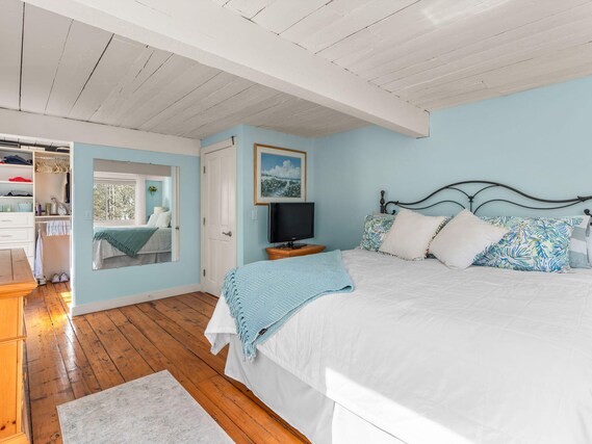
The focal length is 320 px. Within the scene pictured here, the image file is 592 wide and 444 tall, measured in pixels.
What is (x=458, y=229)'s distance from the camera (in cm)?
248

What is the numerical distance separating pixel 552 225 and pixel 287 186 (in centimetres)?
284

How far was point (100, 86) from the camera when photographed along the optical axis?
2.63 m

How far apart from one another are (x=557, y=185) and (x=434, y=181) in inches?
38.9

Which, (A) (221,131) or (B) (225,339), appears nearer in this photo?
(B) (225,339)

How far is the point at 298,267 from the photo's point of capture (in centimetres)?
211

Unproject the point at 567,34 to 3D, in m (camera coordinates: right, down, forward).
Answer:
(1.53, -1.06, 1.80)

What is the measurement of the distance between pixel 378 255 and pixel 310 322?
4.60 feet

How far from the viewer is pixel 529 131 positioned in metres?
2.64

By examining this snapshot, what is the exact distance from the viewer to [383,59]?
6.96 ft

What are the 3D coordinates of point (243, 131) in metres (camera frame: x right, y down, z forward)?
(-0.60, -1.05, 3.77)

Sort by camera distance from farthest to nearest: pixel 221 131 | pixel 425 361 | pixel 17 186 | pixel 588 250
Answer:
1. pixel 17 186
2. pixel 221 131
3. pixel 588 250
4. pixel 425 361

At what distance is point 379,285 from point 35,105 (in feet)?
11.7

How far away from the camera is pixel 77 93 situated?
2784mm

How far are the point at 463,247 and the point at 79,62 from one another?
2.97 m

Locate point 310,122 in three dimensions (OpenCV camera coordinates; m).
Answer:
(0.17, -1.13, 3.64)

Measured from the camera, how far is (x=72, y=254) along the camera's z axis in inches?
146

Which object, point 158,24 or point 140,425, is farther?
point 140,425

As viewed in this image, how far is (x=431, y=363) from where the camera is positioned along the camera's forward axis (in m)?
1.14

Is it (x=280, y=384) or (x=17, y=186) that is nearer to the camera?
(x=280, y=384)

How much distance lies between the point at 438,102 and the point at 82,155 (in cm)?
383

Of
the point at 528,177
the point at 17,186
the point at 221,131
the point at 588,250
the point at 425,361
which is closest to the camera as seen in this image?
the point at 425,361

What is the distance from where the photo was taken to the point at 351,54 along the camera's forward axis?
2043mm
